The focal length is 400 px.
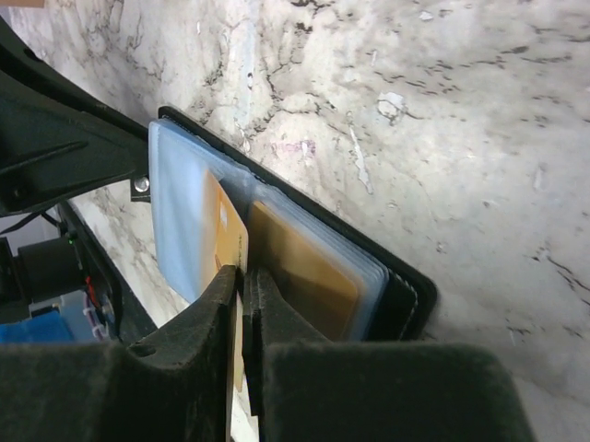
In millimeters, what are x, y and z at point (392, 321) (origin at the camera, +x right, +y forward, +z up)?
(27, 116, -29)

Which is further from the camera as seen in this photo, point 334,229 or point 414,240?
point 334,229

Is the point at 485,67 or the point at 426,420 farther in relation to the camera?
the point at 485,67

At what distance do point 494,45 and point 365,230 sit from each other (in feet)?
0.186

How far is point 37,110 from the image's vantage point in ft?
0.555

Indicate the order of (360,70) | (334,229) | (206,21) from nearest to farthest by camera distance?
(360,70), (334,229), (206,21)

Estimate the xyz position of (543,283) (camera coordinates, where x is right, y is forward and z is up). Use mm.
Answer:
(52, 87, -13)

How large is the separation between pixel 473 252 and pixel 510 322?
18 millimetres

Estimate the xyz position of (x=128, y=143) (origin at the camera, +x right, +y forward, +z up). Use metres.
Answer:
(-0.082, 0.191, 0.038)

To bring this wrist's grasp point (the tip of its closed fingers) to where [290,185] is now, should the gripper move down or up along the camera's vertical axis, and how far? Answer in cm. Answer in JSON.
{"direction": "up", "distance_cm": 3.2}

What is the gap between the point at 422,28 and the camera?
0.307 ft

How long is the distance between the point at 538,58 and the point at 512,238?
36 millimetres

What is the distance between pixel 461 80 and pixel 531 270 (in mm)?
44

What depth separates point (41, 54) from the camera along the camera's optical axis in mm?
390

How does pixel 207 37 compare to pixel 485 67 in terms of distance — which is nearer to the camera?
pixel 485 67

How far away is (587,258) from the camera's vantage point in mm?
80

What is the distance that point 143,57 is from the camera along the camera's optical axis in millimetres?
208

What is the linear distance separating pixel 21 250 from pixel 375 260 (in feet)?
1.324

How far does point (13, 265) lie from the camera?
1.222ft

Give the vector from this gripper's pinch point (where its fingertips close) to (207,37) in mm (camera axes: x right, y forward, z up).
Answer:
(-16, 10, 93)

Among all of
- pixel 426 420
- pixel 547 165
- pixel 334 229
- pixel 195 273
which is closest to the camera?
pixel 426 420

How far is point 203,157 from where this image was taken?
0.560 feet

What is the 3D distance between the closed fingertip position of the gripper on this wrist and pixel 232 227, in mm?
18

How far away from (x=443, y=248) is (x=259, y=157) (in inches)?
3.02

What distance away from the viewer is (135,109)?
0.761 feet

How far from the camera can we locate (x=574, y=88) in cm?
7.6

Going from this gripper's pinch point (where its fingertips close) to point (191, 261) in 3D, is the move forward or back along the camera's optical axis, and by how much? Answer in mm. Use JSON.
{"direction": "forward", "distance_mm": 55}
